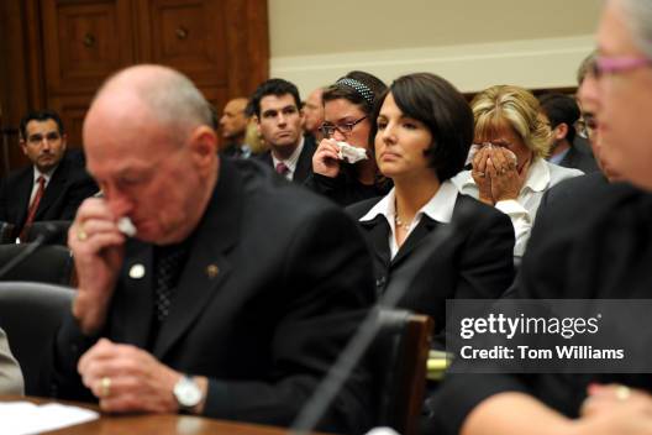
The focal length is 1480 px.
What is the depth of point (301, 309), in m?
2.15
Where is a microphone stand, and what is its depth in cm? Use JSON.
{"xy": [347, 365], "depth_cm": 164.0}
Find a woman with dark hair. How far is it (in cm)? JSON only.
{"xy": [431, 202], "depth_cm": 326.6}
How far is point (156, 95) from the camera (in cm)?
215.5
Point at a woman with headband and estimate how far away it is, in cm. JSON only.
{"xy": [348, 142], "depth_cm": 423.6}
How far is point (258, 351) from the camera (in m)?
2.18
